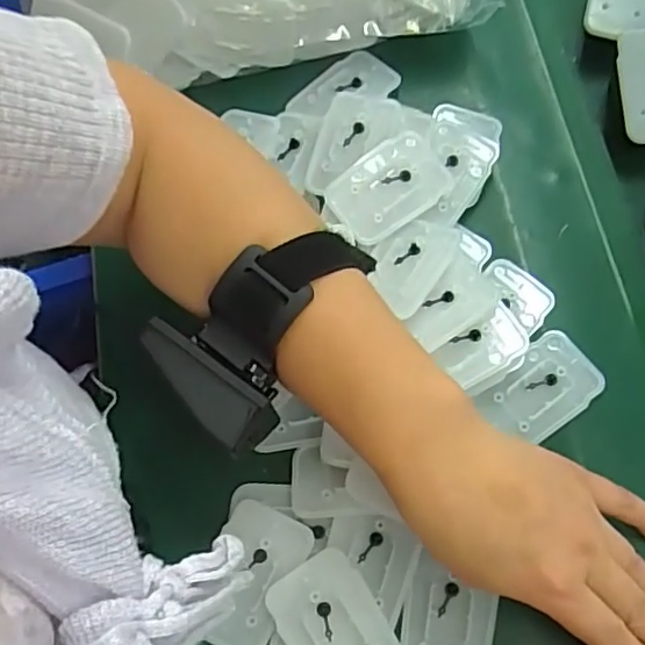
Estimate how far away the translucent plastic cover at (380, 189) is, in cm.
36.6
